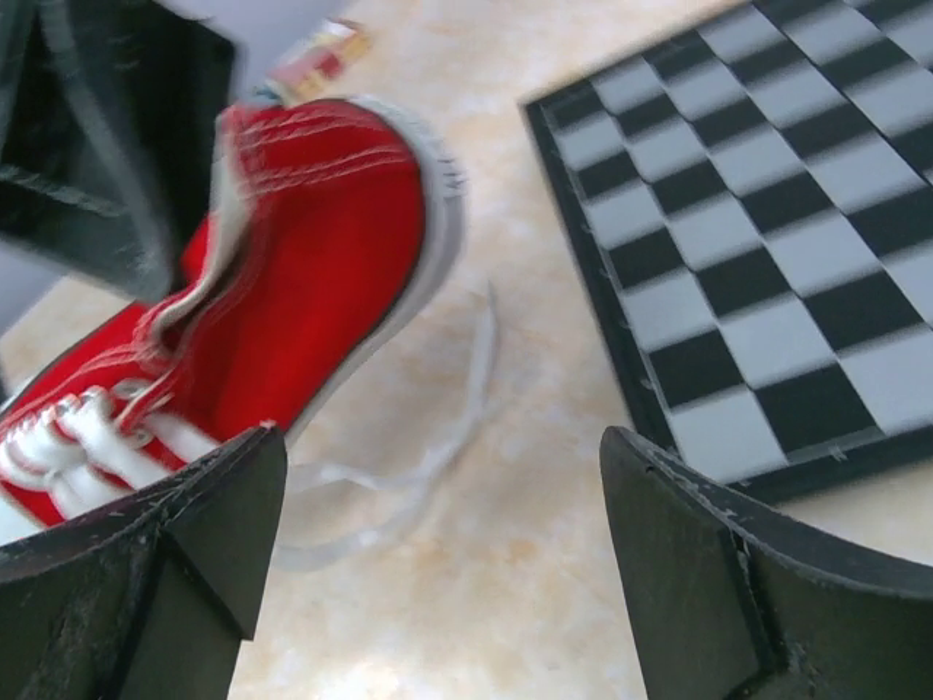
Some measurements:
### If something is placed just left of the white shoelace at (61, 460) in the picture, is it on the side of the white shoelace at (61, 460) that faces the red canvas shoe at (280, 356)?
No.

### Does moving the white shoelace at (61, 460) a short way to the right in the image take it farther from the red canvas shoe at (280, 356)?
No.

